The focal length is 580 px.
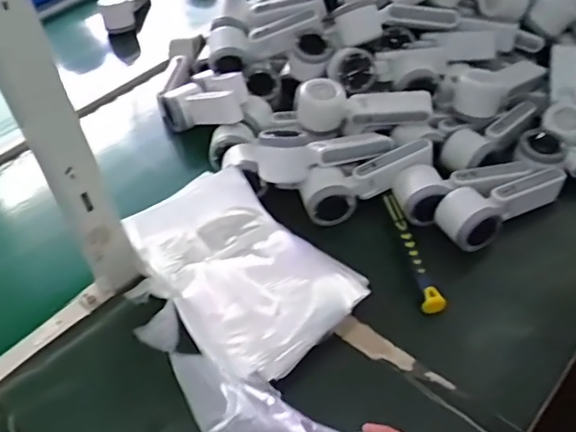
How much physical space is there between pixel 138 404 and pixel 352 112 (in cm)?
41.8

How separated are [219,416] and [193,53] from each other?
64.5 cm

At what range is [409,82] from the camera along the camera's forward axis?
0.739 meters

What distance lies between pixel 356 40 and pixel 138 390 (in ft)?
1.880

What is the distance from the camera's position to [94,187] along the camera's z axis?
54.7cm

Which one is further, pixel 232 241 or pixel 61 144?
pixel 232 241

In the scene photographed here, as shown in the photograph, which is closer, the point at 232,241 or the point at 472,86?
the point at 232,241

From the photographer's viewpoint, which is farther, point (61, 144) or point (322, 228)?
point (322, 228)

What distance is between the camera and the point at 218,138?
0.755 meters

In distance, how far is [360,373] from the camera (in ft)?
1.914

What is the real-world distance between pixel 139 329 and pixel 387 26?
0.522m

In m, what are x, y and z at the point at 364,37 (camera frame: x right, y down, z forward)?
(0.110, -0.257, 0.826)

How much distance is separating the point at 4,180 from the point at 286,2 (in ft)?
1.510

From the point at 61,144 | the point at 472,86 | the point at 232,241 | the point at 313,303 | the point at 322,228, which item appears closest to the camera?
the point at 61,144

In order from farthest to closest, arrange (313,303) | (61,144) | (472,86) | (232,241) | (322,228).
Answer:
(472,86)
(322,228)
(232,241)
(313,303)
(61,144)

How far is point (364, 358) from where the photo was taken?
58.0 cm

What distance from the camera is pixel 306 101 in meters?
0.709

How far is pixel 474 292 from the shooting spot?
70.6 centimetres

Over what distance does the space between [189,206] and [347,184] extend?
0.190m

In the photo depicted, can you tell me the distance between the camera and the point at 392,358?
0.564m

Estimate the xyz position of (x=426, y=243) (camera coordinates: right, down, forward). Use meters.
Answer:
(0.165, 0.033, 0.689)

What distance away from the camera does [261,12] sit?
2.673 ft

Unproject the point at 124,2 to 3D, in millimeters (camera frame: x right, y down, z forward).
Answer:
(-306, -401, 1078)
